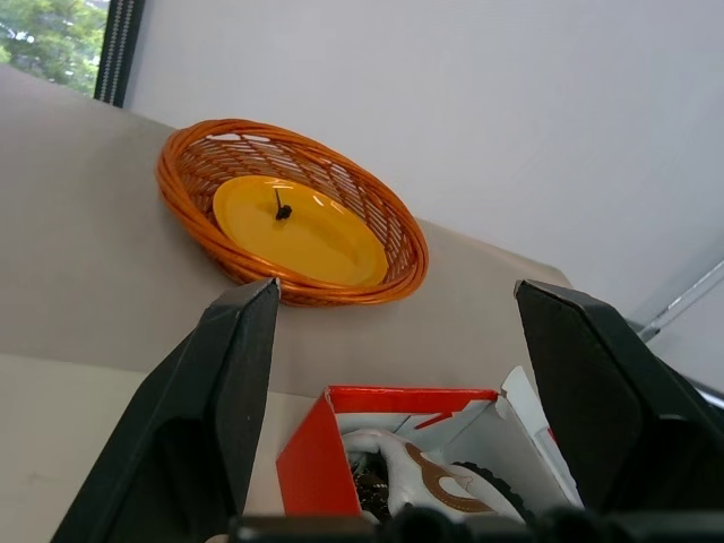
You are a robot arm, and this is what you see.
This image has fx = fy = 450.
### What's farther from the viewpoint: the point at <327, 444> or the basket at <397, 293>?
basket at <397, 293>

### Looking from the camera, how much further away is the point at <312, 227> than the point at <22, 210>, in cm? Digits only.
15.5

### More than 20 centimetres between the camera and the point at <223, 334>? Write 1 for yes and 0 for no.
0

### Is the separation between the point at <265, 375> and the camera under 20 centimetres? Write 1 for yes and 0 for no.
1

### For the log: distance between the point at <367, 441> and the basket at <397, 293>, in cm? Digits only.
17.6

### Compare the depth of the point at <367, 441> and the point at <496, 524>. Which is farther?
point at <367, 441>

